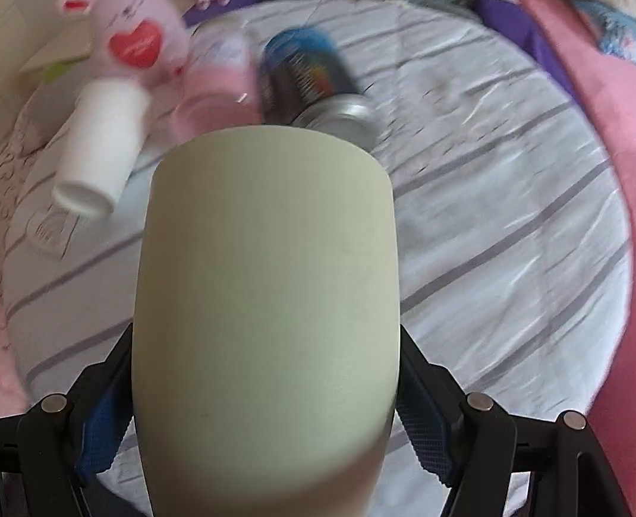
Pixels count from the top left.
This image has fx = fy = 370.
- deeper object, the spot at [305, 256] vs the striped round table at [497, 208]: The striped round table at [497, 208]
- the spot at [559, 242] distance from viewpoint: 202 millimeters
- the pale green cup at [265, 339] camera distance: 71 millimeters
- the spot at [469, 494] range from camera: 52 millimeters
- 3D dist the pale green cup at [265, 339] to the spot at [567, 252]: 217 millimeters
